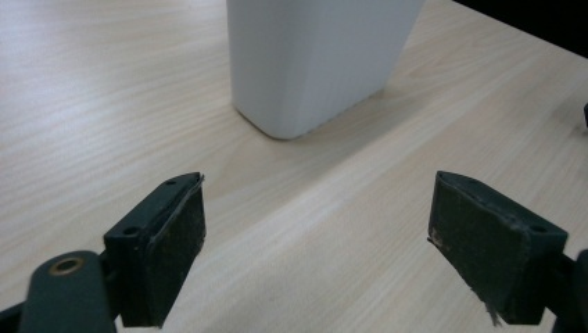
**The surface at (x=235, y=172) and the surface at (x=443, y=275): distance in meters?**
0.137 m.

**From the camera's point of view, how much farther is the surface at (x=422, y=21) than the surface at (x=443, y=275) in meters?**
0.250 m.

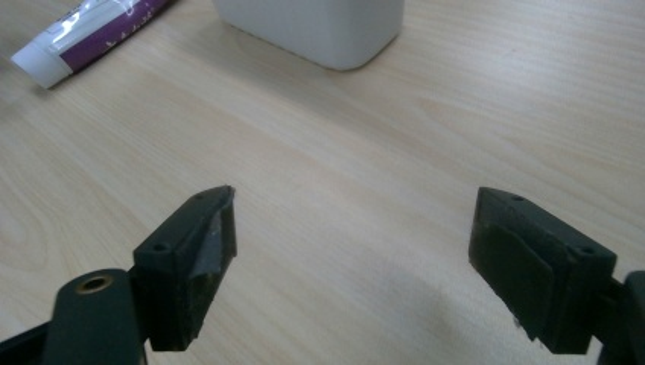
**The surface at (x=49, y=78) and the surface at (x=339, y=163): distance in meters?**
0.230 m.

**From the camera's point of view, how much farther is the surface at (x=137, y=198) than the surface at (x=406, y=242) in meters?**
0.036 m.

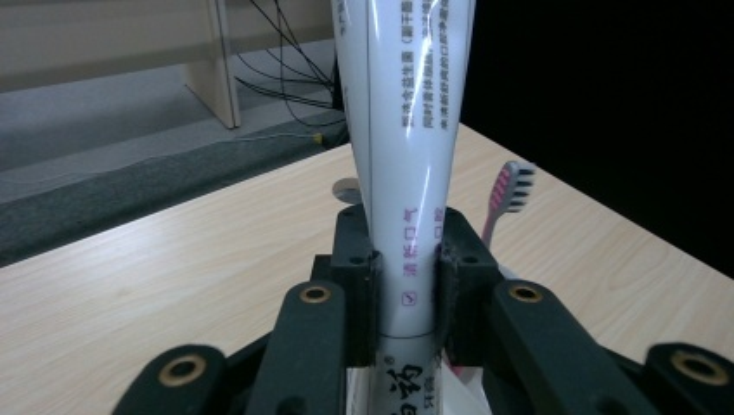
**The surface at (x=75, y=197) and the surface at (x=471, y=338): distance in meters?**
1.548 m.

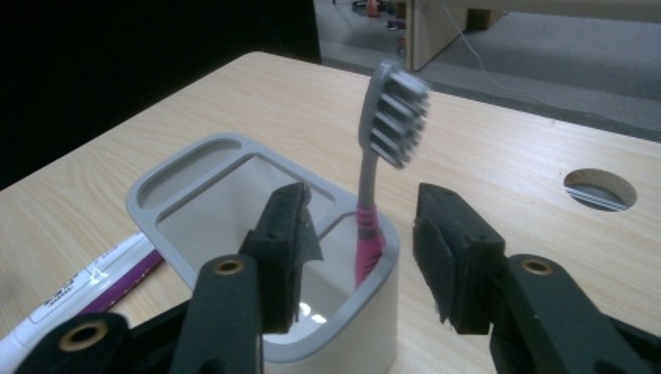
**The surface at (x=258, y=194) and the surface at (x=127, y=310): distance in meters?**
0.152 m.

